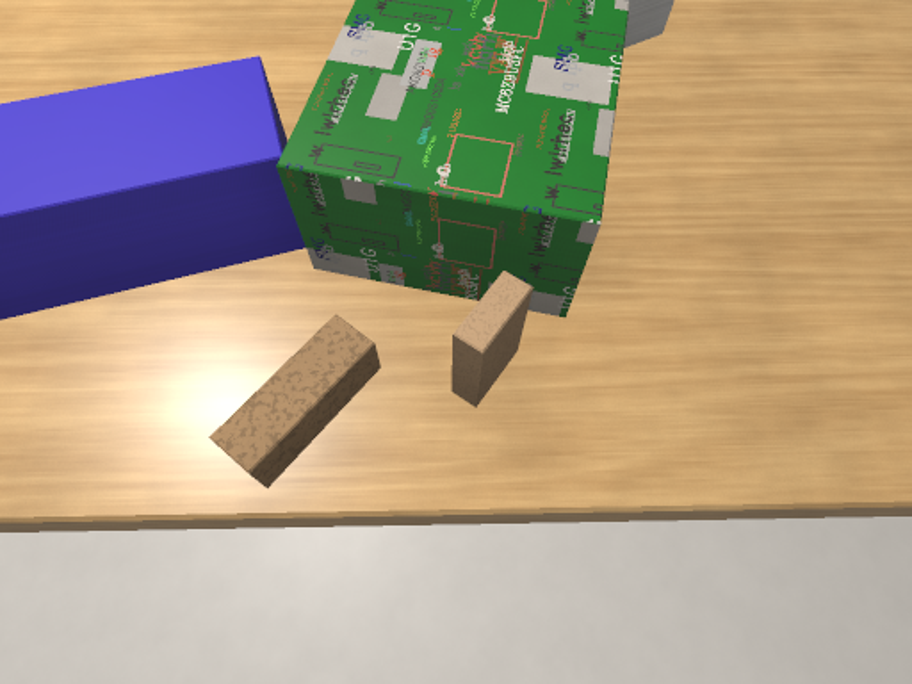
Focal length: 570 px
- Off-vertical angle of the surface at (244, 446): 90°
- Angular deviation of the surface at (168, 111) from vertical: 90°
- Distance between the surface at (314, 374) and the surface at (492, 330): 0.083 meters
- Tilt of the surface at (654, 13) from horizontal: 90°
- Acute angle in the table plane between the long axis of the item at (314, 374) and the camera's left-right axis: 52°
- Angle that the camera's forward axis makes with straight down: 27°
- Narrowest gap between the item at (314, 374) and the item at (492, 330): 0.037 meters
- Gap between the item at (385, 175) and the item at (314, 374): 0.037 meters
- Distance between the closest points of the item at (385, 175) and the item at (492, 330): 0.019 meters
